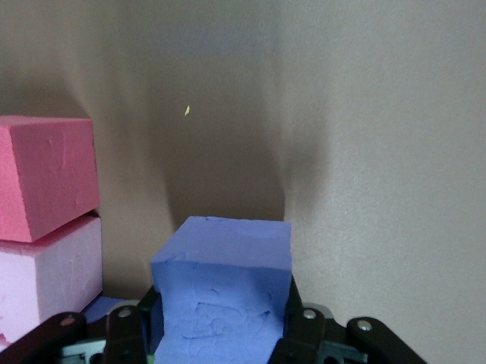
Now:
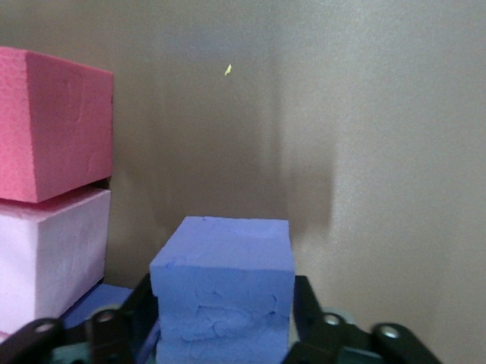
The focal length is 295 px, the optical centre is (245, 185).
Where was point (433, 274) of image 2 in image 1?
[387, 277]
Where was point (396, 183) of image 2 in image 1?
[345, 198]
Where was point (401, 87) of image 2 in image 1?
[341, 115]
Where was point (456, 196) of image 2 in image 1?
[400, 208]
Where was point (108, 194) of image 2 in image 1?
[98, 221]
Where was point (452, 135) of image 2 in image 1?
[391, 154]
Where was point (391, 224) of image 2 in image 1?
[345, 234]
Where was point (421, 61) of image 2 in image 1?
[356, 90]
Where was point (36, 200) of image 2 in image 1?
[30, 240]
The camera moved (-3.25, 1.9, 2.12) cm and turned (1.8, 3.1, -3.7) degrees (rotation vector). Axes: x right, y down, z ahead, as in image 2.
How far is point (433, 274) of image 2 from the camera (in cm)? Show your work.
Same point in image 1: (387, 277)
Lens distortion: small
Without the rotation = (387, 277) rotated by (-1.8, -3.1, 3.7) degrees = (363, 293)
Shift in x = 363 - 433 = -70 px
Pixels from centre = 363 - 245 = 118 px
Depth = (focal length × move right - pixels from centre × move ahead) / shift = (295 × (-3.25) - 118 × 2.12) / (-70) = (-958.75 - 250.16) / (-70) = -1208.91 / (-70) = 17.3 cm
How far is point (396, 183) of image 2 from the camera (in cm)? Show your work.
Same point in image 1: (345, 198)
Lens distortion: small
Without the rotation = (345, 198) rotated by (-1.8, -3.1, 3.7) degrees = (326, 213)
Shift in x = 326 - 396 = -70 px
Pixels from centre = 326 - 245 = 81 px
Depth = (focal length × move right - pixels from centre × move ahead) / shift = (295 × (-3.25) - 81 × 2.12) / (-70) = (-958.75 - 171.72) / (-70) = -1130.47 / (-70) = 16.1 cm
